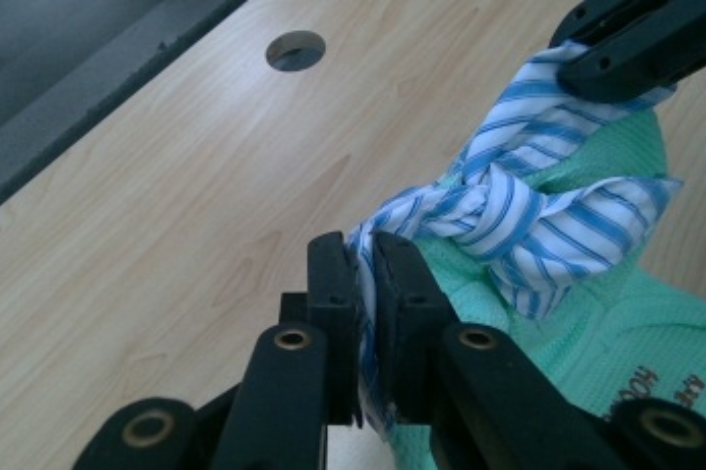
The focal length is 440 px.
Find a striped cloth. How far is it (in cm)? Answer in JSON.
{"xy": [546, 239], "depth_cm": 10.4}
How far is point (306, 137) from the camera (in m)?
0.311
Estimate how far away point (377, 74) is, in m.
0.330
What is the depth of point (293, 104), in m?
0.327
